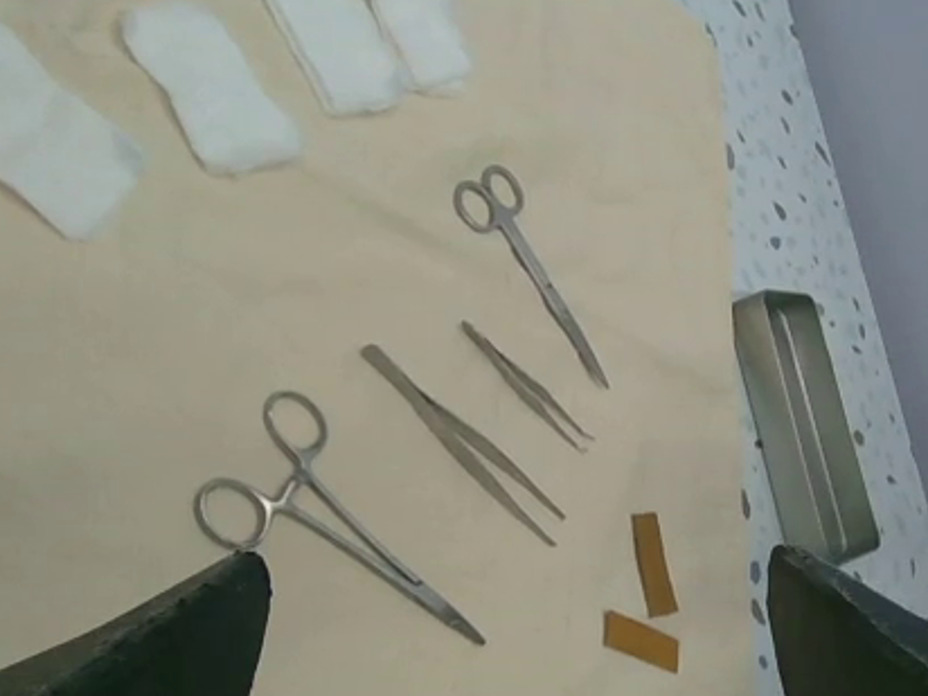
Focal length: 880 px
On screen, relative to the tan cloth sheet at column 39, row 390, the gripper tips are lower.
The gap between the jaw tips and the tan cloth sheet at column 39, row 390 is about 8.5 inches.
